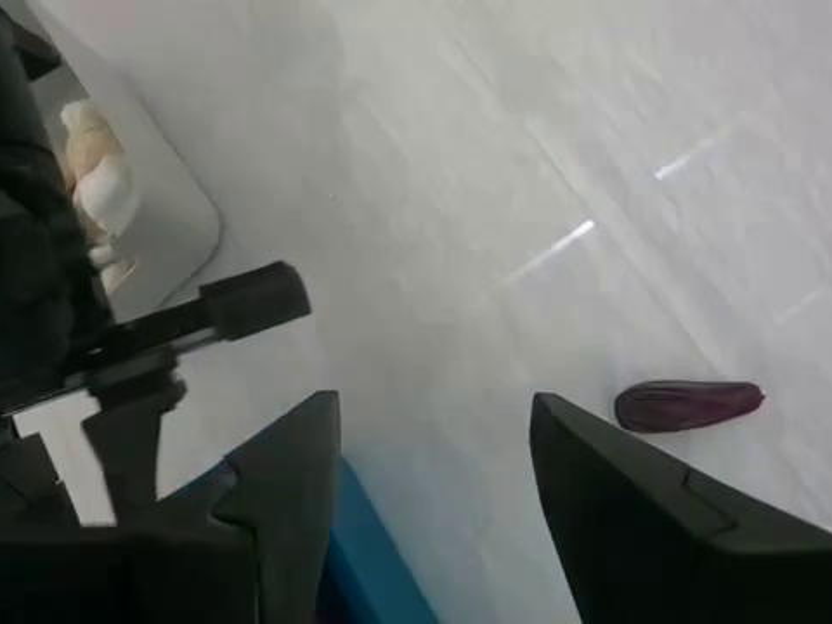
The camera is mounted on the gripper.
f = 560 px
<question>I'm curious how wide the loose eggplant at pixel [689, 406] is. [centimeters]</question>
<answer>2.2 centimeters</answer>
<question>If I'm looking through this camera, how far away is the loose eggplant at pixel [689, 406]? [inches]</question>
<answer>9.9 inches</answer>
